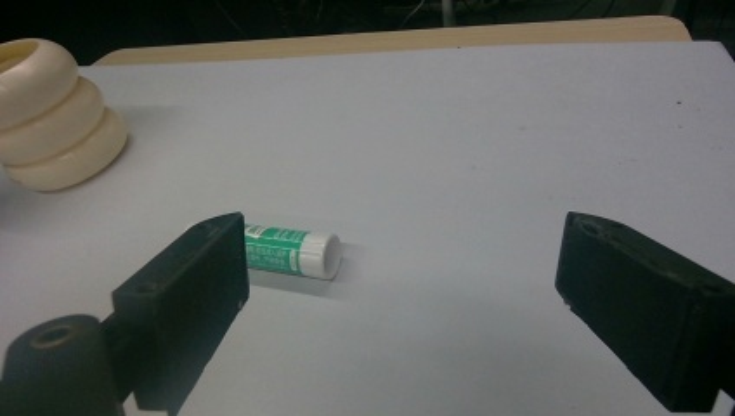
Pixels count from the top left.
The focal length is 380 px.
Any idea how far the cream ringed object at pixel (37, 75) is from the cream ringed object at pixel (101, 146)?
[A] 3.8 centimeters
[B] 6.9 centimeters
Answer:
[B]
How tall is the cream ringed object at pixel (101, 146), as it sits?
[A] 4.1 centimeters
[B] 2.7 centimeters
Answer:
[B]
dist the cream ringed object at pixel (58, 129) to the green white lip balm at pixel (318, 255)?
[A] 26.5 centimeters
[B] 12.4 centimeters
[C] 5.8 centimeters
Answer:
[A]
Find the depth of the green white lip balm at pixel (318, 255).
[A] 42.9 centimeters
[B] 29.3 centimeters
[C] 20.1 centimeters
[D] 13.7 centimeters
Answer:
[C]
